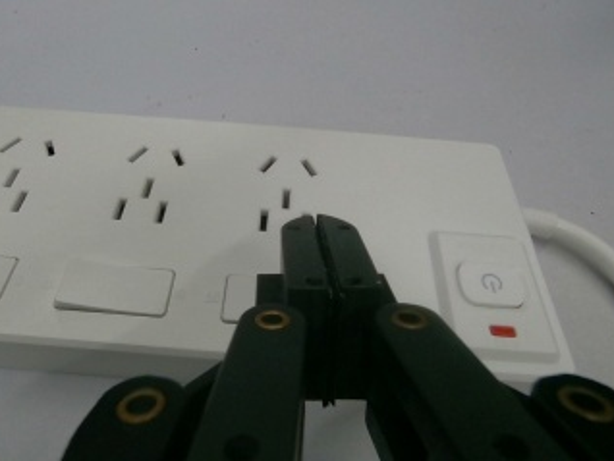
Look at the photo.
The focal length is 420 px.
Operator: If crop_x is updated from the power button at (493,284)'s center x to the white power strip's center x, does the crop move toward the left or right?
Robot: left
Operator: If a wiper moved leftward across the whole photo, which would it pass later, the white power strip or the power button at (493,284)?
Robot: the white power strip
